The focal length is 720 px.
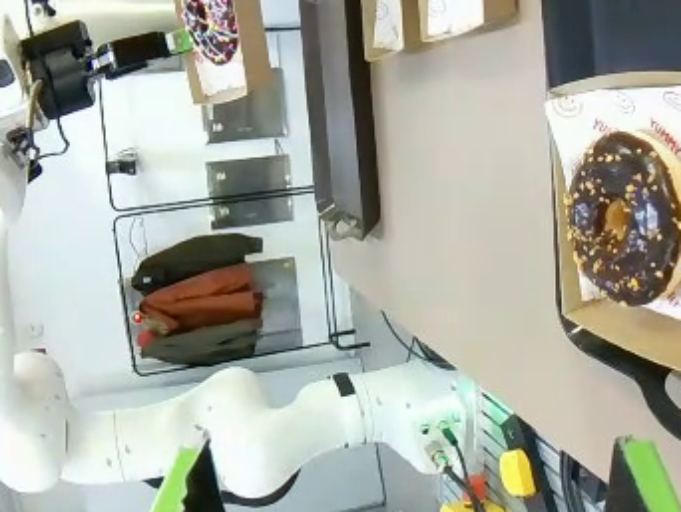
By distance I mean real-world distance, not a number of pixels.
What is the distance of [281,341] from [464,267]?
4.021 metres

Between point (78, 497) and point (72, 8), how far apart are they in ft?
10.454

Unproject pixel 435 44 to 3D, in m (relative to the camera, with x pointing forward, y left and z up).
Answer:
(0.678, -0.090, 0.206)

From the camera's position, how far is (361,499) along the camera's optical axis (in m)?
4.746

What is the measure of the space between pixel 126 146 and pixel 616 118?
13.855 feet

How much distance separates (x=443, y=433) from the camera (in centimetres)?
108.0

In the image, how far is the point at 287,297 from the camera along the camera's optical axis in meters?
4.616

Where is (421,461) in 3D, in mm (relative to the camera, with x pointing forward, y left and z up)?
(1100, -124, -323)

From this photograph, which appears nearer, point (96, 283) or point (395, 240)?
point (395, 240)

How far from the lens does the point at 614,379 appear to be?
0.452 meters

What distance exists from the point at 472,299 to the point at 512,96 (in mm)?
213

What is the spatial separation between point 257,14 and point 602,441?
443 millimetres

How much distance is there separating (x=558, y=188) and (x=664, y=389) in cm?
13.8

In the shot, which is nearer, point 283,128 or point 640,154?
point 640,154

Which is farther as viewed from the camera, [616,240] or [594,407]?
[594,407]

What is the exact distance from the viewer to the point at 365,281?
1.045 m

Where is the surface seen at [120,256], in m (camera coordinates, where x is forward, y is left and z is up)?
(4.357, 1.370, 0.001)

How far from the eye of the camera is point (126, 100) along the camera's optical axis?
424.0 centimetres

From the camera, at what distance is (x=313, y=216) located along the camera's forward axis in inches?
181.11

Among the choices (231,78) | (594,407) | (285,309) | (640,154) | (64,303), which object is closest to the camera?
(640,154)

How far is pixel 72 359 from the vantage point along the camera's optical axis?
4353 mm

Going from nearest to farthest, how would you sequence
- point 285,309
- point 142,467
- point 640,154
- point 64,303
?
point 640,154, point 142,467, point 64,303, point 285,309

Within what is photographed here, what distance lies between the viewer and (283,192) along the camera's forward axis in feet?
14.896
